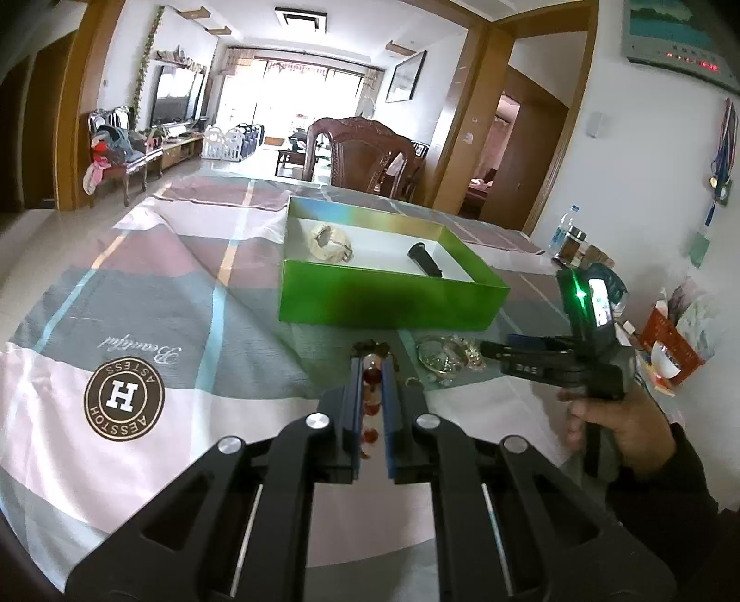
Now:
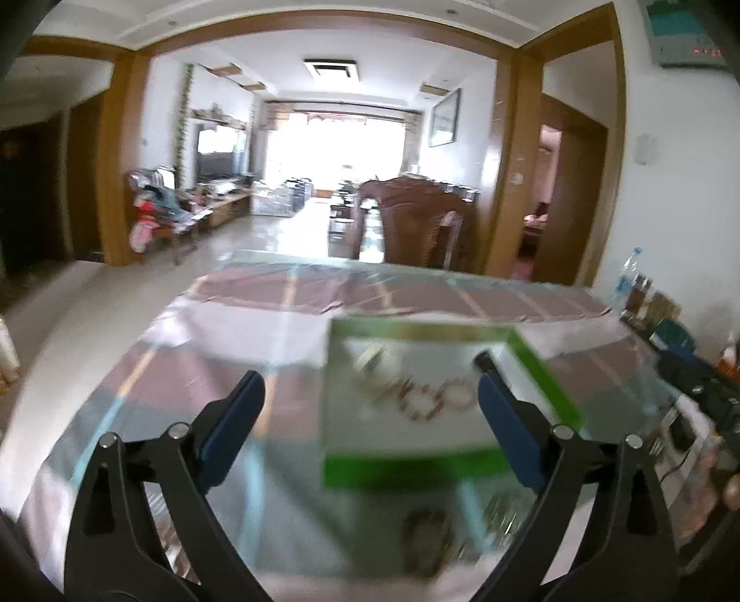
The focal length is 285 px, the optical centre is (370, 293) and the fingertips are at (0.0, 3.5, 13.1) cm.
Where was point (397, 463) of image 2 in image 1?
[344, 280]
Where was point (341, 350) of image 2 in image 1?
[296, 226]
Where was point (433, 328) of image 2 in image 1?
[374, 215]
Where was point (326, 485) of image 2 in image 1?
[280, 320]
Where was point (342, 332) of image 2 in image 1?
[297, 211]
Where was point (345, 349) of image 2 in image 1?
[299, 225]
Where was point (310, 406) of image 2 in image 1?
[268, 264]
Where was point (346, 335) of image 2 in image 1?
[300, 214]
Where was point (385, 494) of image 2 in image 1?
[332, 329]
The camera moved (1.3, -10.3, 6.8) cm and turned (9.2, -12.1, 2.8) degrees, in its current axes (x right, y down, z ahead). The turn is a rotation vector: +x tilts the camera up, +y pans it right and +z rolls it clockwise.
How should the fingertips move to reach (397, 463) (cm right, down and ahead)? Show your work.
Same point in image 1: (344, 280)
Lens distortion: too large to triangulate
Depth by eye ≈ 19.1 cm
Right of the camera ≈ 2.1 cm
Down from the camera ≈ 13.1 cm
From the fingertips = (right, down, depth) − fingertips = (2.1, 13.1, 19.1) − (0.0, 3.5, 13.1) = (2.1, 9.6, 6.0) cm
Would the fingertips close on that exact spot? no
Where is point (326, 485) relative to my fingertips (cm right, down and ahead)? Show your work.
Same point in image 1: (280, 320)
Lens distortion: too large to triangulate
Depth by eye ≈ 20.7 cm
Right of the camera ≈ -3.9 cm
Down from the camera ≈ 16.9 cm
From the fingertips = (right, down, depth) − fingertips = (-3.9, 16.9, 20.7) − (0.0, 3.5, 13.1) = (-3.9, 13.4, 7.6) cm
Would the fingertips close on that exact spot? no
